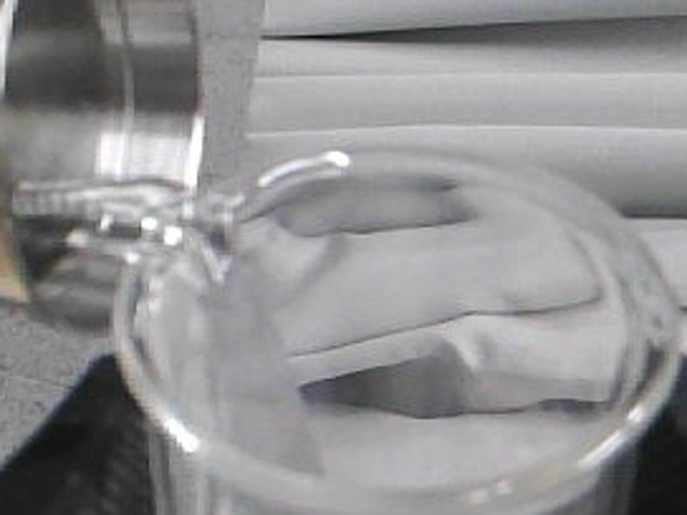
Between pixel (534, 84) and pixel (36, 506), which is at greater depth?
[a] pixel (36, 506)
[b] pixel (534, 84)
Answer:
[b] pixel (534, 84)
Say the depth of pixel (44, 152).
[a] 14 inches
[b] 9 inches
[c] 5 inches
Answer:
[c] 5 inches
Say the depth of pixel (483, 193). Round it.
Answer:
5 inches
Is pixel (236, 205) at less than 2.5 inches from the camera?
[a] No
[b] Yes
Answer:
[a] No
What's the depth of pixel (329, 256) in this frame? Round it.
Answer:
5 inches
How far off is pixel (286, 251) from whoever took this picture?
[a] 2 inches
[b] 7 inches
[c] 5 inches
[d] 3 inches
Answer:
[c] 5 inches
